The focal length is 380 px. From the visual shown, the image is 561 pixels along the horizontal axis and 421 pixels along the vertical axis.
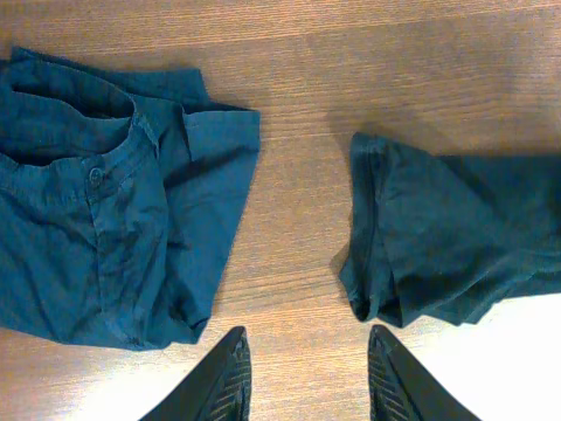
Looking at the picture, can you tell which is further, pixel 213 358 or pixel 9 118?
pixel 9 118

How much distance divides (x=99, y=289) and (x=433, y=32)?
411 millimetres

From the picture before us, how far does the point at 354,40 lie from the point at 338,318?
0.29m

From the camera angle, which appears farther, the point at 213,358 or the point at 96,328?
the point at 96,328

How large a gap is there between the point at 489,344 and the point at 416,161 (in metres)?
0.21

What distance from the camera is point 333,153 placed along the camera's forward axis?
1.270 feet

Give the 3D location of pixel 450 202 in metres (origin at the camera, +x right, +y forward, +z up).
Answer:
(0.165, 0.356, 0.007)

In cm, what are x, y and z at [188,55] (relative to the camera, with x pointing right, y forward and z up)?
(-9.2, 39.3, 15.7)

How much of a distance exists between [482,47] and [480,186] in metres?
0.14

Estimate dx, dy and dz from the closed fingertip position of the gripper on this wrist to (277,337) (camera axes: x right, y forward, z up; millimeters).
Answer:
(-9, 303, -99)

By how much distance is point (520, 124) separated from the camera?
0.37 m

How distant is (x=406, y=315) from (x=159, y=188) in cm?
25.2

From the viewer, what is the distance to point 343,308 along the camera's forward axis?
1.288 ft

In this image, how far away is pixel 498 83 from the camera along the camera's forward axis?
1.223 ft

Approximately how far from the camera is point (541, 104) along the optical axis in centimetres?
37.1

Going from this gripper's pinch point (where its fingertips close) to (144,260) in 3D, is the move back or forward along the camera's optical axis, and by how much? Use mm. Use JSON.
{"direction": "forward", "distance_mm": 254}

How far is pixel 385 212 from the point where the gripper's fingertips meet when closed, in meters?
0.29

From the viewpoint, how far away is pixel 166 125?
0.38 m

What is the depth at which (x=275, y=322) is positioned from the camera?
0.40 metres

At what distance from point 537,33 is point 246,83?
0.30m

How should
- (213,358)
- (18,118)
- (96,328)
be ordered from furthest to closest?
(96,328), (18,118), (213,358)

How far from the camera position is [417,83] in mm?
379

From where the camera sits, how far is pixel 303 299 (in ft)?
1.30

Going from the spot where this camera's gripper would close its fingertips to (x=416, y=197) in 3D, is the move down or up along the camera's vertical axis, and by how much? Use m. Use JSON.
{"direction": "up", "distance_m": 0.047}

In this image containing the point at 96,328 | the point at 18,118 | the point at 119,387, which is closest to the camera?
the point at 18,118

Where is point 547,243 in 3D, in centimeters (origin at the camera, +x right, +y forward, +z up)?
(27.0, 36.0, -3.4)
